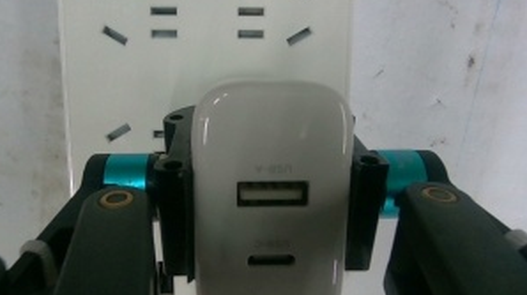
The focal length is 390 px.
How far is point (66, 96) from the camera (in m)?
0.115
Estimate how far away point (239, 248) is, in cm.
9.0
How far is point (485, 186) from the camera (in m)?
0.152
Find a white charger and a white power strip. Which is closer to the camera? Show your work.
White charger: at (273, 128), depth ~ 8.6 cm
White power strip: at (186, 18), depth ~ 11.2 cm
Comparison: 8.6 < 11.2
Closer: white charger
